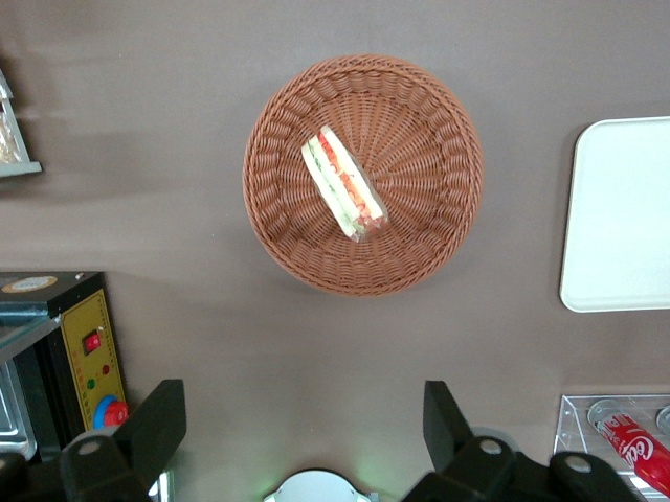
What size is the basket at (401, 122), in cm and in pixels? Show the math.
Actual size ≈ 29.0 cm
Edge pixels: (362, 55), (362, 295)
Size in the image = 295 − 55 = 240 px
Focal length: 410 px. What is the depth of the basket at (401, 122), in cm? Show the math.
Distance = focal length × actual size / size in the image = 410 × 29.0 / 240 = 49.5 cm
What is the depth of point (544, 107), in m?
0.515
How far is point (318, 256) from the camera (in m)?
0.561
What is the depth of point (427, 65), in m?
0.506
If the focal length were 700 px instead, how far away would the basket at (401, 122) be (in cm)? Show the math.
Distance = focal length × actual size / size in the image = 700 × 29.0 / 240 = 84.6 cm
